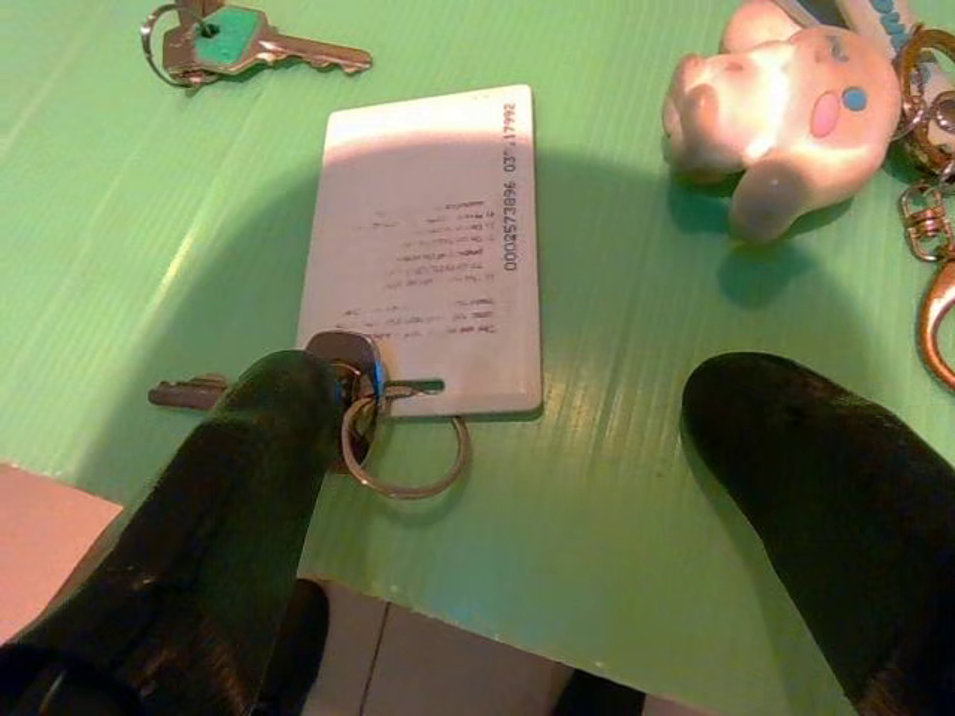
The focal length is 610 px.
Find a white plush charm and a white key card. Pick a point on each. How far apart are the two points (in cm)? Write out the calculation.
White plush charm: at (761, 121), depth ≈ 10.4 cm
White key card: at (426, 237), depth ≈ 12.3 cm
Offset across the image ≈ 6.2 cm
Depth offset = 12.3 - 10.4 = 1.9 cm
Straight-line distance = √(offset across the image² + depth offset²) = √(6.2² + 1.9²) = 6.5 cm
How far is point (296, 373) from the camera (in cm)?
8.9
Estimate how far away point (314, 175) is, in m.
0.143
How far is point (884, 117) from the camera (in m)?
0.101
